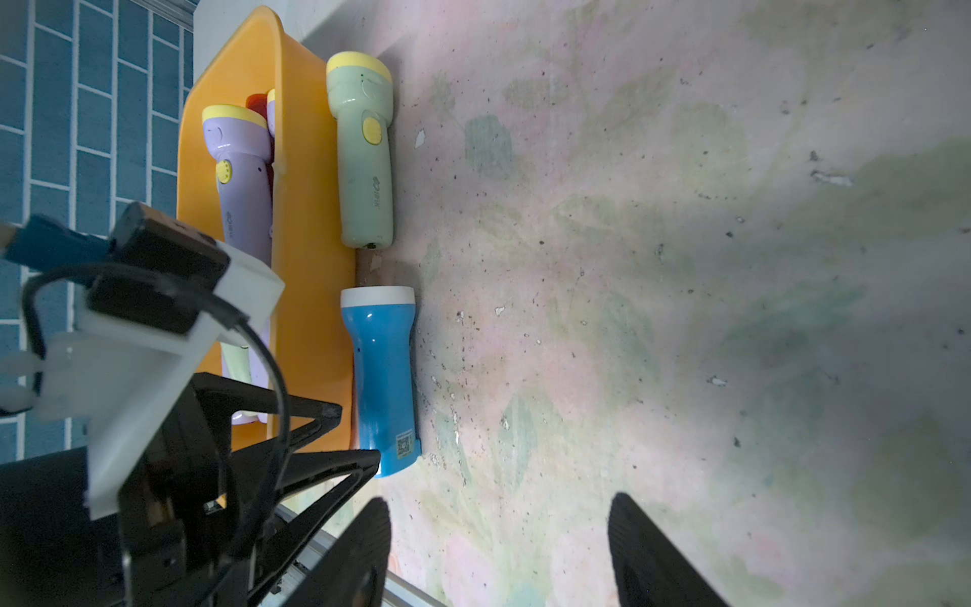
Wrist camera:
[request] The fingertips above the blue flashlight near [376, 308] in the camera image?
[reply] No.
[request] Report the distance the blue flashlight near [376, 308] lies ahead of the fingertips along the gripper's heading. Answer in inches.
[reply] 5.2 inches.
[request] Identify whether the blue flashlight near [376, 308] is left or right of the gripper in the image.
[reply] Left.
